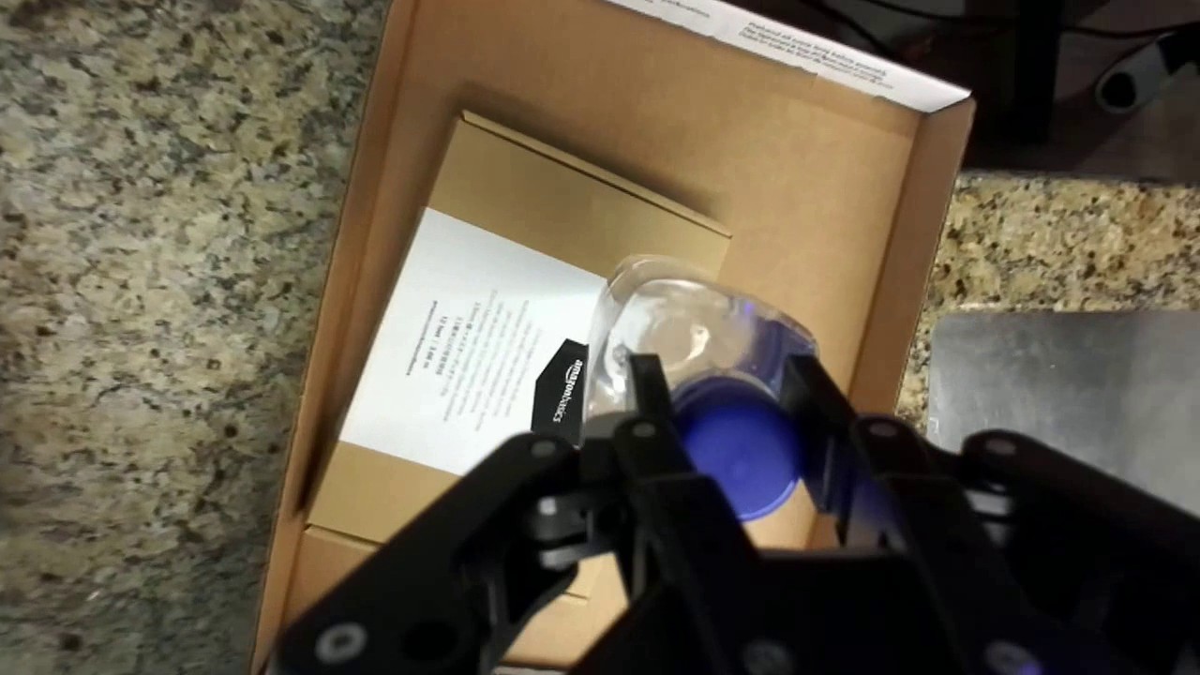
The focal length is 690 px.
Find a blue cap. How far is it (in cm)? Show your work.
Position in the image: (735, 427)
Endpoints: (693, 382), (786, 498)
Size in the image = sqrt((786 - 693)^2 + (498 - 382)^2) = 149 px
Actual size ≈ 3.2 cm
Distance = focal length * actual size / size in the image = 690 * 3.2 / 149 = 14.8 cm
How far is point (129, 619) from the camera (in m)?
0.366
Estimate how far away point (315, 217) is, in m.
0.363
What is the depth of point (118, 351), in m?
0.349
